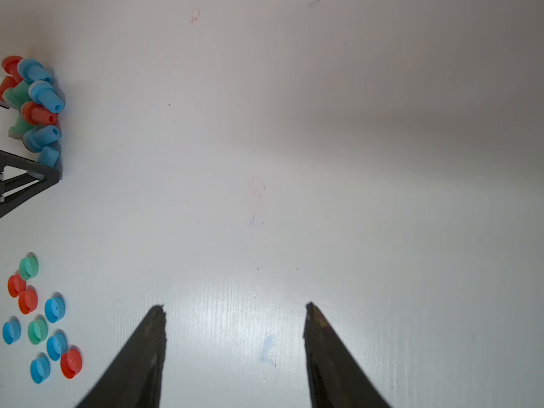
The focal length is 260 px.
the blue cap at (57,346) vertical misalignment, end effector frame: down 217 mm
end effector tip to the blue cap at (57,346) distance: 327 mm
